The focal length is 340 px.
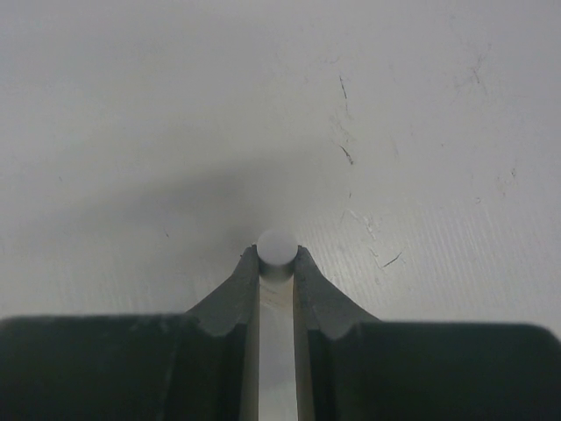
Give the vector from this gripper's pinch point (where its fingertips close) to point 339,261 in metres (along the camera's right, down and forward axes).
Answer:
(0.036, 0.010, 0.053)

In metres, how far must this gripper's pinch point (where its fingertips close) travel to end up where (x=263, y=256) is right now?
0.02

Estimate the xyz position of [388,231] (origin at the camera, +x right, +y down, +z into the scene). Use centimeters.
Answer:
(6.5, 1.0, 20.6)

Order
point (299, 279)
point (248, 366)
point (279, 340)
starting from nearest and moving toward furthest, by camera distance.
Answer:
point (248, 366) < point (299, 279) < point (279, 340)

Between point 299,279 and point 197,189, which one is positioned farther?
point 197,189

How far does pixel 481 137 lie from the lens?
215 millimetres

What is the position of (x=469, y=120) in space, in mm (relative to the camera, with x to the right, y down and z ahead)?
(120, -60, 216)

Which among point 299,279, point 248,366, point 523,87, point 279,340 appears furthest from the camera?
point 523,87

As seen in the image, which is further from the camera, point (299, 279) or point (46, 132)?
point (46, 132)

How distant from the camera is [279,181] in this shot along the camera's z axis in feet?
0.68

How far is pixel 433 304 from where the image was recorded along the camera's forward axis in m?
0.20

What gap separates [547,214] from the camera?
21.2 centimetres

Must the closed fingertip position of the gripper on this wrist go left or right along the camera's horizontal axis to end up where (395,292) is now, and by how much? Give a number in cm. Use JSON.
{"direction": "right", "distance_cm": 6.9}

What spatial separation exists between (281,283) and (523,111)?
0.20 meters

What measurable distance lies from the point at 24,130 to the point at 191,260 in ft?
0.42

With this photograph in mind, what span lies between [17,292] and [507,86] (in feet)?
1.06

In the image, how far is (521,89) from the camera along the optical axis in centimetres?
22.0

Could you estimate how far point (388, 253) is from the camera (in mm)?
204

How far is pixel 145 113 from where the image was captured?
0.21 meters

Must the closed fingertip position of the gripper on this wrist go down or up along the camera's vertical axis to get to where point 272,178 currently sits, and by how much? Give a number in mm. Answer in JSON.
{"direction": "up", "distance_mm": 39}

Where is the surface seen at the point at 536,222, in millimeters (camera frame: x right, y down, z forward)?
(159, 5, 211)

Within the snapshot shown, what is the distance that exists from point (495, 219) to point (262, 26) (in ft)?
0.62

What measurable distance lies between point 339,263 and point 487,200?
0.10 m

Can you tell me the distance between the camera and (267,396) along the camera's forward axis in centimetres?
19.2

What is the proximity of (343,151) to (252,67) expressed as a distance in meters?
0.08

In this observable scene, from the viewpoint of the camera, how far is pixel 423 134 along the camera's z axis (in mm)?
214
